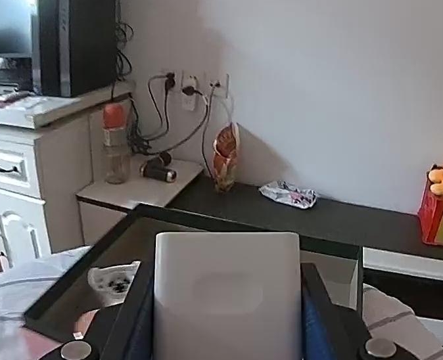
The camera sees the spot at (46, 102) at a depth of 1132mm.
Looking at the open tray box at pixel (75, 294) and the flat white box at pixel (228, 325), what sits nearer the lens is the flat white box.
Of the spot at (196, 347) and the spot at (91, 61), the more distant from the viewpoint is the spot at (91, 61).
